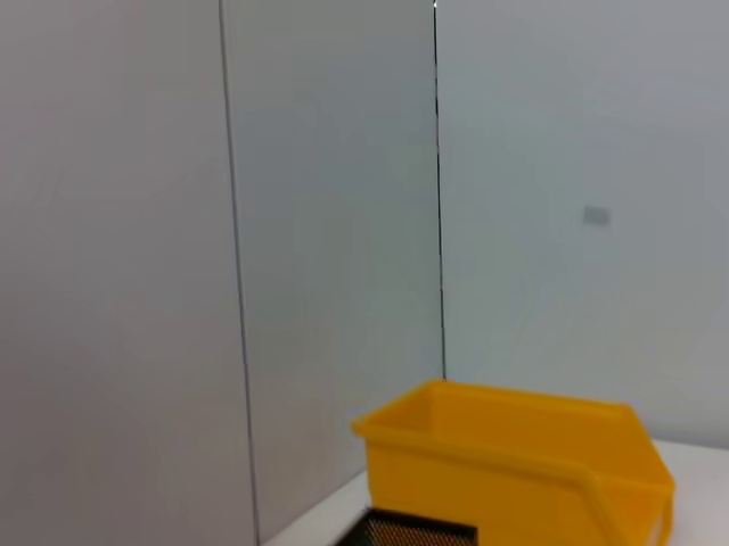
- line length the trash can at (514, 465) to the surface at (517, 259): 45.1 centimetres
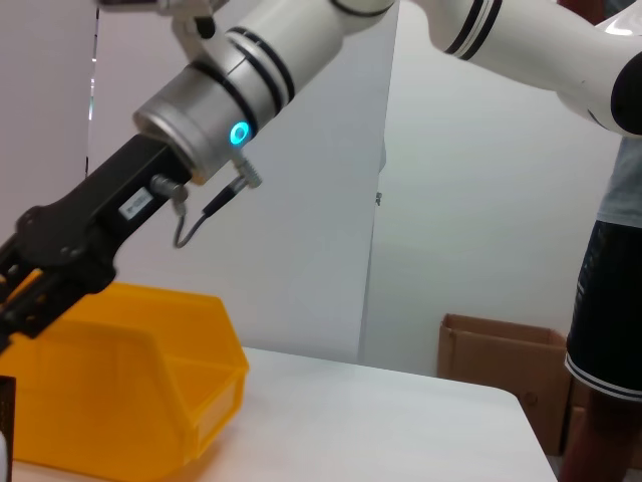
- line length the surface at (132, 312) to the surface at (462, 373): 230.3 centimetres
